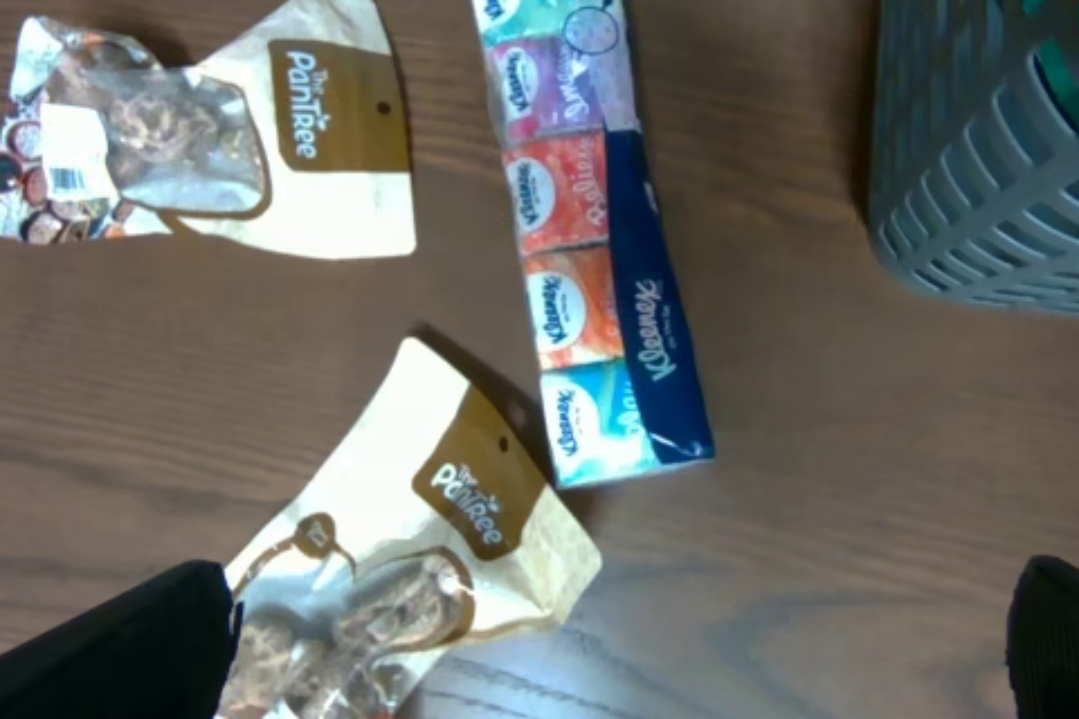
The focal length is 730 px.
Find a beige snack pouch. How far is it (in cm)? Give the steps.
Position in the image: (241, 147)
Edge pixels: (5, 124), (405, 124)
Size in pixels = 405 - 5 = 400 px
Physical size ≈ 20.8 cm
Depth = focal length * physical size / size in pixels = 730 * 20.8 / 400 = 38.0 cm
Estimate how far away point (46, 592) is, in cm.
38.3
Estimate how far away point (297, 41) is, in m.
0.376
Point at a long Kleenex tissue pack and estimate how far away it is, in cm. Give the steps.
Position in the image: (626, 414)
Edge pixels: (519, 225), (655, 197)
Size in pixels = sqrt((655 - 519)^2 + (225 - 197)^2) = 139 px
Physical size ≈ 6.5 cm
Depth = focal length * physical size / size in pixels = 730 * 6.5 / 139 = 34.1 cm
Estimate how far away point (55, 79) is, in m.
0.374
